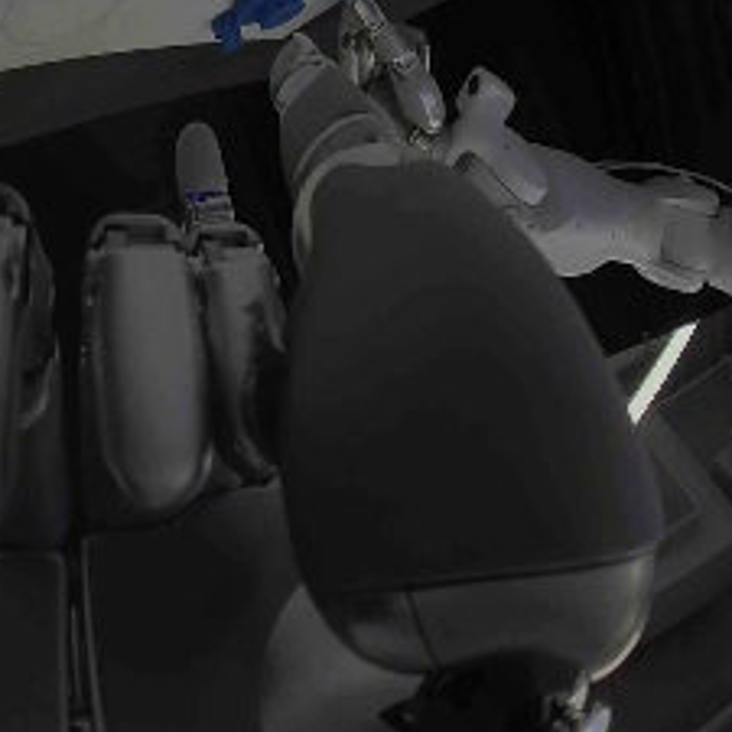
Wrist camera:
- How far away from the viewer does pixel (x=180, y=17) sit? Report lengths in cm.
- 21.7 cm
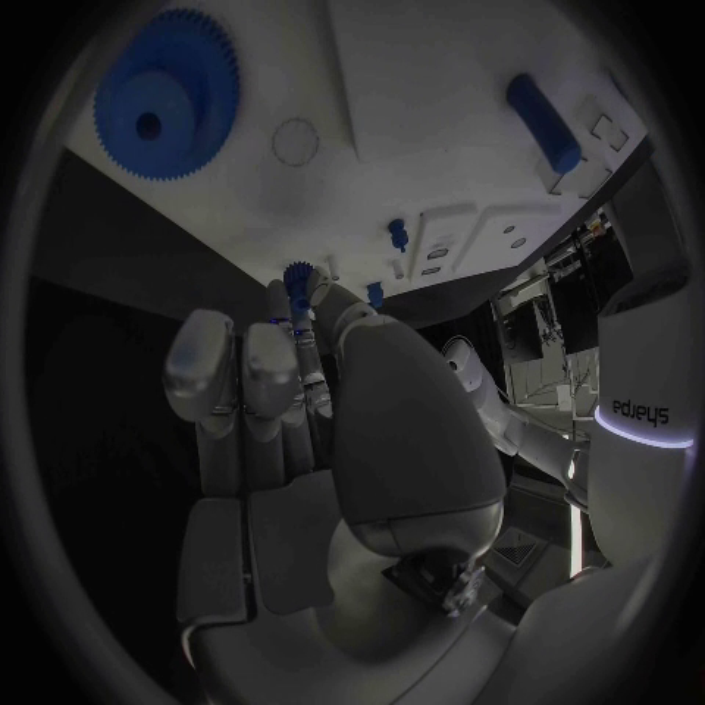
- How far away from the viewer does pixel (x=246, y=190) sit? Report lengths in cm.
- 9.0 cm
